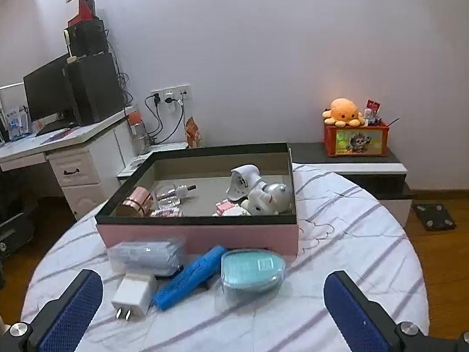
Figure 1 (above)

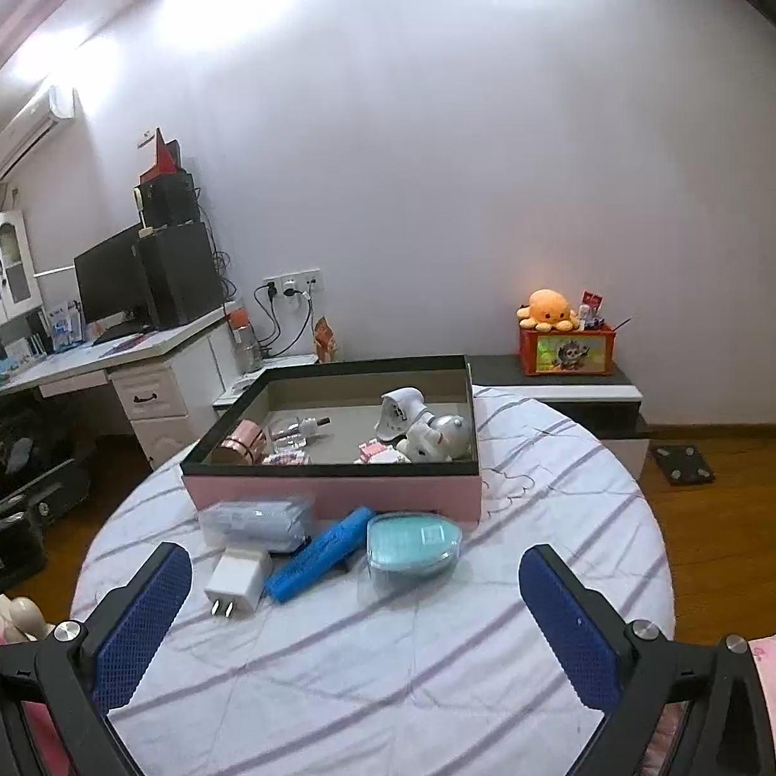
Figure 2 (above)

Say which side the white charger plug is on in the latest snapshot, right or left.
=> Left
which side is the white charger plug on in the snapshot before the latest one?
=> Left
